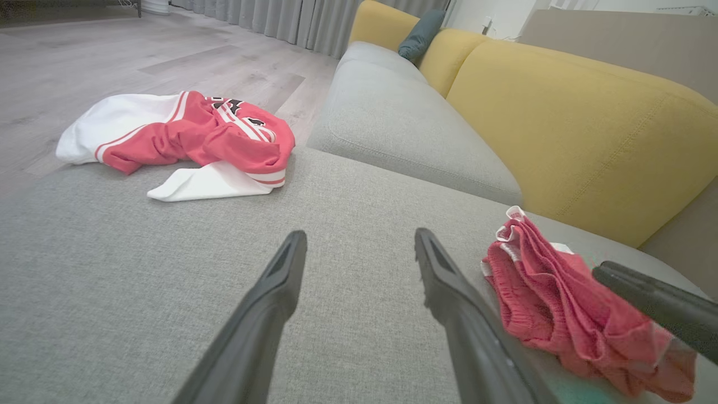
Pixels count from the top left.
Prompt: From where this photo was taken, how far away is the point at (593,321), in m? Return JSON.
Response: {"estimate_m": 0.208}

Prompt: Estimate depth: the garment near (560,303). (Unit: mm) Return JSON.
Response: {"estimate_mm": 214}

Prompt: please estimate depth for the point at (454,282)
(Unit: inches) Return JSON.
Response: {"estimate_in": 3.1}

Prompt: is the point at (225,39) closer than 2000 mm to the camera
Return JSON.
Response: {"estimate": false}

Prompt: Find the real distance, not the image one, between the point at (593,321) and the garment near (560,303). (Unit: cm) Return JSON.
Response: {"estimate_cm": 2.7}

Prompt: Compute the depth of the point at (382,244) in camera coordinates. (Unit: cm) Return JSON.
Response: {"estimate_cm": 28.7}

